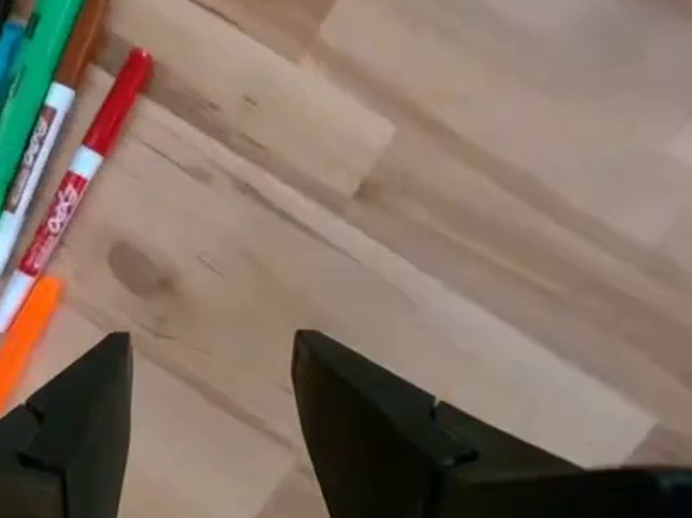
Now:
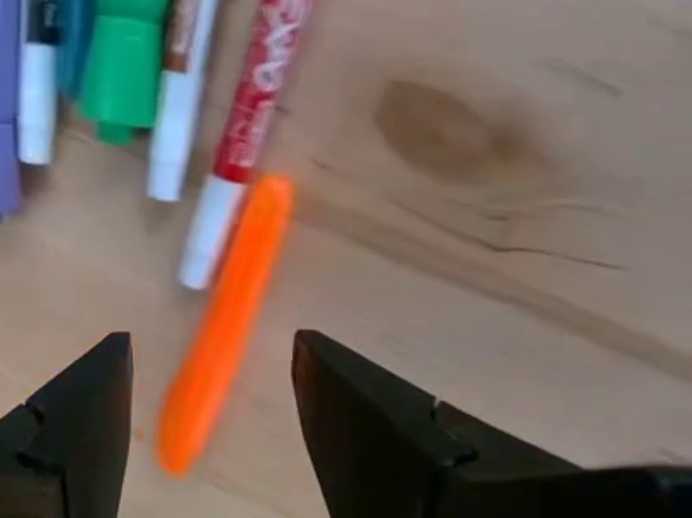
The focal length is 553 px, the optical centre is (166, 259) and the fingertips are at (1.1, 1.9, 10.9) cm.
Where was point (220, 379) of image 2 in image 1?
[2, 391]
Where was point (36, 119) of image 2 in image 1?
out of view
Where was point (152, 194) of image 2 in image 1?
out of view
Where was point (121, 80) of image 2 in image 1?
out of view
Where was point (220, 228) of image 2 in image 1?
[17, 299]
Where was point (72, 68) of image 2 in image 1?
out of view
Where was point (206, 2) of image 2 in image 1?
[31, 182]
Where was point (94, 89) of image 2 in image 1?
out of view
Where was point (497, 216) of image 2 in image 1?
[159, 318]
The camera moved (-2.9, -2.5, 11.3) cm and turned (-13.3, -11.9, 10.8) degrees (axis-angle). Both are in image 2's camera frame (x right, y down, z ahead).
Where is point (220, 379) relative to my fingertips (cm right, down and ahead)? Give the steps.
In image 1: (2, 391)
Lens distortion: small
With the camera's turn undone = (2, 391) rotated by (13.3, 11.9, -10.8) degrees = (138, 274)
Shift in y = 274 - 379 = -105 px
Pixels from centre = 274 - 259 = 15 px
Depth = (focal length × move down - pixels from centre × move ahead) / shift = (553 × (-2.5) - 15 × 11.3) / (-105) = (-1382.5 - 169.5) / (-105) = -1552 / (-105) = 14.8 cm
Right of the camera = (x - centre x) × depth / focal length = (220 - 166) × 14.8 / 553 = 1.4 cm
Down from the camera = (y - centre y) × depth / focal length = (379 - 259) × 14.8 / 553 = 3.2 cm
From the fingertips = (right, down, depth) - fingertips = (1.4, 3.2, 14.8) - (1.1, 1.9, 10.9) = (0.3, 1.3, 3.9) cm
Between the fingers? no
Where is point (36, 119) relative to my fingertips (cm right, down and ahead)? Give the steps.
In image 1: out of view, so can't triangulate
Depth ≈ 14.4 cm
Right of the camera = (x - centre x) × depth / focal length = (36 - 166) × 14.4 / 553 = -3.4 cm
Down from the camera = (y - centre y) × depth / focal length = (119 - 259) × 14.4 / 553 = -3.6 cm
From the fingertips = (right, down, depth) - fingertips = (-3.4, -3.6, 14.4) - (1.1, 1.9, 10.9) = (-4.5, -5.5, 3.5) cm
Between the fingers? no
